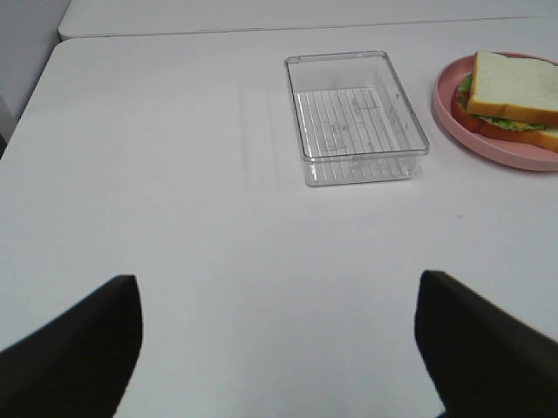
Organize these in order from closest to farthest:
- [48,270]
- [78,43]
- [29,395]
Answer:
[29,395] → [48,270] → [78,43]

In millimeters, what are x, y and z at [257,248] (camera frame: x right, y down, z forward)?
(-19, 58, 423)

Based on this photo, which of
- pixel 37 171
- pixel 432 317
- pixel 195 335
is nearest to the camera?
pixel 432 317

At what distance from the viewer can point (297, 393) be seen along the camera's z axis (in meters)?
0.34

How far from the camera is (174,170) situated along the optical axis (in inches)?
19.40

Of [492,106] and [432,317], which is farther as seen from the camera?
[492,106]

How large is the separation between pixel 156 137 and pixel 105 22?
0.31 meters

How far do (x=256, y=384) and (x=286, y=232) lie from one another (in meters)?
0.15

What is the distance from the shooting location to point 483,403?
88 millimetres

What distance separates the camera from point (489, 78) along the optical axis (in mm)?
517

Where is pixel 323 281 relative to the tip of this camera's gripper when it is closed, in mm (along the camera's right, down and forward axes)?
(42, 54, 279)

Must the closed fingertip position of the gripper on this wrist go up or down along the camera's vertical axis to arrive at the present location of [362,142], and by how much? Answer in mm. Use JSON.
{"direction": "up", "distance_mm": 90}

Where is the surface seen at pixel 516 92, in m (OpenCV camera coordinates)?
(0.275, -0.112, 0.500)

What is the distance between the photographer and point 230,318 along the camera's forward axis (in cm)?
37.6

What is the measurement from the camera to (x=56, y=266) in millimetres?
410

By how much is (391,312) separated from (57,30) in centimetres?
65.8

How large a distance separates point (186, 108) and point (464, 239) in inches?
14.52

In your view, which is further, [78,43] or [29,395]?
[78,43]

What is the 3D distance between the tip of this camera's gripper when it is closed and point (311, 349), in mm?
260

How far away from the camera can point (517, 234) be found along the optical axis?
17.11 inches

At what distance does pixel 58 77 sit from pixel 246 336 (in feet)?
1.53

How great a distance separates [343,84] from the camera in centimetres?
59.0

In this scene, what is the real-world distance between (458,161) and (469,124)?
5.4 centimetres

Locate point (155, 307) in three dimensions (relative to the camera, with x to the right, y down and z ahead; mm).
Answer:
(-108, 104, 383)

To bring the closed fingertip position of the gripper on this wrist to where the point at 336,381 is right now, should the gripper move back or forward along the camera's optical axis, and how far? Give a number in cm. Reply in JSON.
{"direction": "forward", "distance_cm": 22.1}

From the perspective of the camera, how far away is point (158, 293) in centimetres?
39.2

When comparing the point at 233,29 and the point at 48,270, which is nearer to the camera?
the point at 48,270
